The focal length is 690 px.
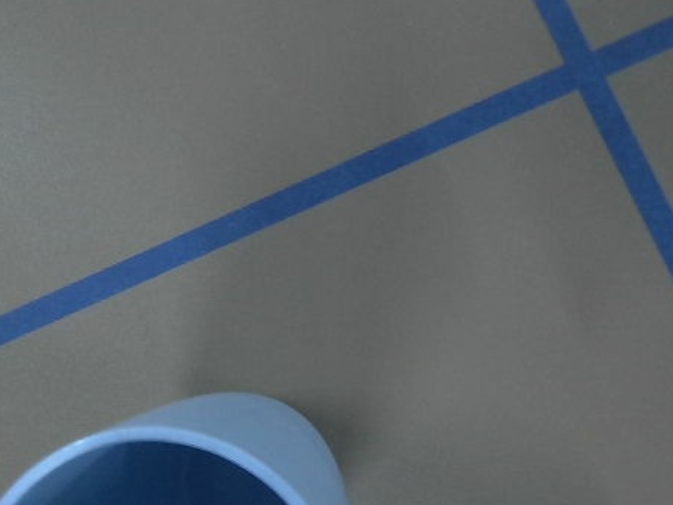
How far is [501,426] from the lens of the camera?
23.5 cm

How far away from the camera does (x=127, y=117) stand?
246mm

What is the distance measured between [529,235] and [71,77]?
0.17 metres

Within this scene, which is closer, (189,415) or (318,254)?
(189,415)

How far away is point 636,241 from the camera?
0.768 feet

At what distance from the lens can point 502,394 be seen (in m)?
0.23

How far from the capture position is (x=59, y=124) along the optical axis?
247 millimetres

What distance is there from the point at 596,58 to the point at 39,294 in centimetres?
21.4

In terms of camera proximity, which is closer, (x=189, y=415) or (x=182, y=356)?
(x=189, y=415)

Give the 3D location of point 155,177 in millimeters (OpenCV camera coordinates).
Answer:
(-65, -27, 244)

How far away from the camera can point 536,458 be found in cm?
23.4

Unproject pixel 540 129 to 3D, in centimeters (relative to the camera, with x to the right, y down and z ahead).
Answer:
(7.0, -4.2, 23.7)

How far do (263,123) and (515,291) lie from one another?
10.5 centimetres

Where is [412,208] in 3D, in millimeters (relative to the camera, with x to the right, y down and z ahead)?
(26, -15, 239)

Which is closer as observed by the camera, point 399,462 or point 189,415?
point 189,415

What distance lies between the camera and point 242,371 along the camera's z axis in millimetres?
241

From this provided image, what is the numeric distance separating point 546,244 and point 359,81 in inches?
3.37

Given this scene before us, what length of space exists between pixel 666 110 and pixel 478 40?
0.07m

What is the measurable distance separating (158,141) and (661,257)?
0.18 metres

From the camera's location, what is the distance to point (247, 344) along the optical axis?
24.1cm

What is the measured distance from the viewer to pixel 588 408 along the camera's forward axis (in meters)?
0.23
